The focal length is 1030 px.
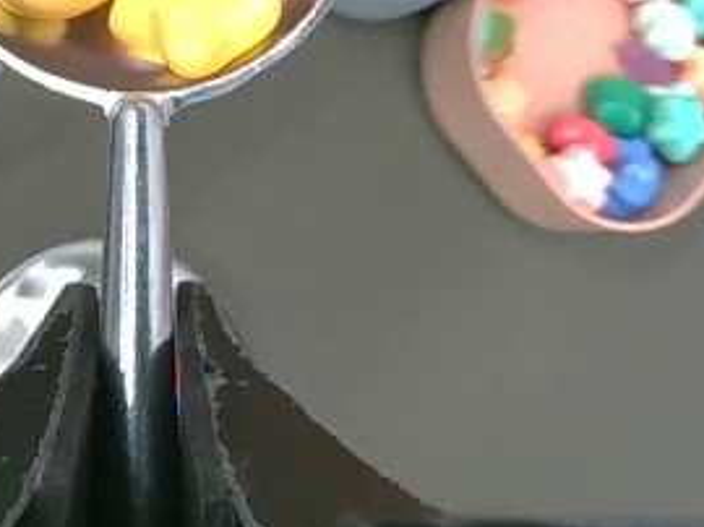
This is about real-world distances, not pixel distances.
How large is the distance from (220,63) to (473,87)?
0.208m

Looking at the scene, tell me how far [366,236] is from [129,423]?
0.246 m

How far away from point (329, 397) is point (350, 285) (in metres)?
0.038

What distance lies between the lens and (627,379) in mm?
392

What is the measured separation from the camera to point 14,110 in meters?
0.305

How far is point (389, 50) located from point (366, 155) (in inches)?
1.48

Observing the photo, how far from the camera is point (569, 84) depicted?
0.379 meters

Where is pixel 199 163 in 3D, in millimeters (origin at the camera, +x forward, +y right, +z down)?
(328, -50, -33)

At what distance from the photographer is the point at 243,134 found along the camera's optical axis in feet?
1.098

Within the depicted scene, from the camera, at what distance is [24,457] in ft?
0.279

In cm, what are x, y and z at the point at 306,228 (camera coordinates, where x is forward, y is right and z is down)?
(34.3, -1.6, -1.2)

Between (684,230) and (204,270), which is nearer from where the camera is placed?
(204,270)

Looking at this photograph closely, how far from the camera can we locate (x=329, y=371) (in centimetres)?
34.5

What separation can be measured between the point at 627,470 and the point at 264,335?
0.144m

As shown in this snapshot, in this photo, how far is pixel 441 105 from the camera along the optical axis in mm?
349

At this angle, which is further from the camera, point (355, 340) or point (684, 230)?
point (684, 230)

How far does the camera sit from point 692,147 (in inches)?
14.47

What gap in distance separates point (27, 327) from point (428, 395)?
0.452 ft

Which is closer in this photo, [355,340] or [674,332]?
[355,340]

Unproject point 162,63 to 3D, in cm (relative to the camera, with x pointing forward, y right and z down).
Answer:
(13.2, -2.5, -2.6)

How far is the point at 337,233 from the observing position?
0.347 metres
